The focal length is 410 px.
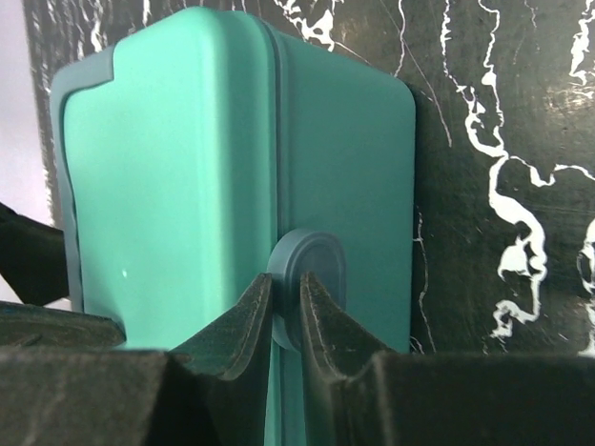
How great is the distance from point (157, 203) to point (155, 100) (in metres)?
0.04

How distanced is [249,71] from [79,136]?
113 mm

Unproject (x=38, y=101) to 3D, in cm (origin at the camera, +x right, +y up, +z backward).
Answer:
(-43.6, 20.5, -68.6)

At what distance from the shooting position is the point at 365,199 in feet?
0.66

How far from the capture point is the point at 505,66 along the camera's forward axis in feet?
0.71

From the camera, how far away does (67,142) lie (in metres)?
0.21

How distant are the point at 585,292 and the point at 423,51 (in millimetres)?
155

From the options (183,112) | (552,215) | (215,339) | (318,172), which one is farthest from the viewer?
(552,215)

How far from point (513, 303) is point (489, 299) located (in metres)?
0.01

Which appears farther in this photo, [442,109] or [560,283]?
[442,109]

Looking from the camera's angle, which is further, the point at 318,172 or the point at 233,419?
the point at 318,172

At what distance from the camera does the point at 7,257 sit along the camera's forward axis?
253 millimetres

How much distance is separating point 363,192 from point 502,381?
0.555ft

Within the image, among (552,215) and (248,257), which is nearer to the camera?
(248,257)

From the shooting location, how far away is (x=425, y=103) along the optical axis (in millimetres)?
245

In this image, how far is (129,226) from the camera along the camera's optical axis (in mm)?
181

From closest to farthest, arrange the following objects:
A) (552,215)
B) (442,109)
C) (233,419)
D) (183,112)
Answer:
(233,419) → (183,112) → (552,215) → (442,109)

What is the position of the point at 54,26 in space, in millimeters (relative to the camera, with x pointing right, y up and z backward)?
(-361, 293, -606)

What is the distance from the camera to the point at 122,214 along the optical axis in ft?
0.60

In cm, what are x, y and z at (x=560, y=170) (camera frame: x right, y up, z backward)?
(12.9, 2.6, -20.3)

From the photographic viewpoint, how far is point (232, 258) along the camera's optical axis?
14.3 centimetres

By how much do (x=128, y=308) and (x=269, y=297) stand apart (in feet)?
0.33

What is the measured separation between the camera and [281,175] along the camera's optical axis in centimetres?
15.3
